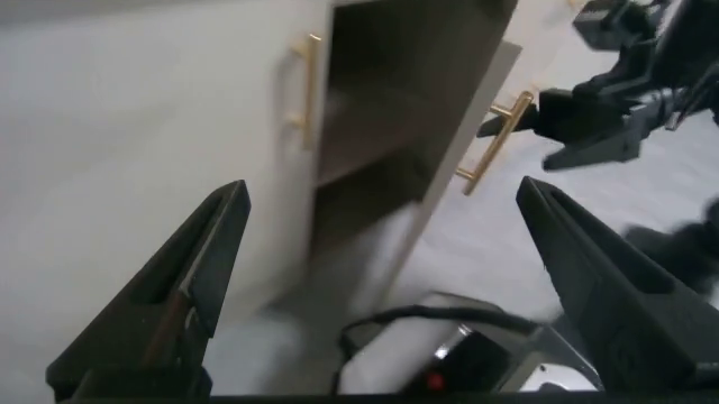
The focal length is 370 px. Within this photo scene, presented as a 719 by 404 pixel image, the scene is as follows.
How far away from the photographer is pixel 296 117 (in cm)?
42.3

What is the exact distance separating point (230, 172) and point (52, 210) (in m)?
0.163

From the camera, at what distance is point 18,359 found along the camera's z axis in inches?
15.28

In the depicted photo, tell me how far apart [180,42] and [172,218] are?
7.92 inches

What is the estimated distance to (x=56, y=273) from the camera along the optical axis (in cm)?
34.3

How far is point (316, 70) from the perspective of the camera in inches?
14.46

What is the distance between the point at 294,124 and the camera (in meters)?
0.432

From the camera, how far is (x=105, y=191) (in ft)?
1.038

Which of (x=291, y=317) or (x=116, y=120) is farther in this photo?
(x=291, y=317)

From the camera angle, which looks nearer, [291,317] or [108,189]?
[108,189]

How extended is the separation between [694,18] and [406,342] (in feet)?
1.832

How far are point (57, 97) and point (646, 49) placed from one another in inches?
18.63

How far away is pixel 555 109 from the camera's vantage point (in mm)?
373

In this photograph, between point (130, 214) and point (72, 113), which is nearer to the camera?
point (72, 113)

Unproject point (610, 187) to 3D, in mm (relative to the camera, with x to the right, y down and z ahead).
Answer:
(942, -69, 1352)

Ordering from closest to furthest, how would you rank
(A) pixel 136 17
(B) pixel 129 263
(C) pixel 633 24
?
(A) pixel 136 17, (C) pixel 633 24, (B) pixel 129 263

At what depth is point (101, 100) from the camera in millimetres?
261

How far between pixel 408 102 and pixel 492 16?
0.724ft

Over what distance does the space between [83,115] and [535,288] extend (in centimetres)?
114.1

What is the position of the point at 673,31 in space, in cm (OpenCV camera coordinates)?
(27.6, -15.3, 31.6)

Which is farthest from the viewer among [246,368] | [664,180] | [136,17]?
[664,180]

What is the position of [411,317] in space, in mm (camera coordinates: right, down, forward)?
(98, 204, 673)

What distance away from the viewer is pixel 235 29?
0.962 feet
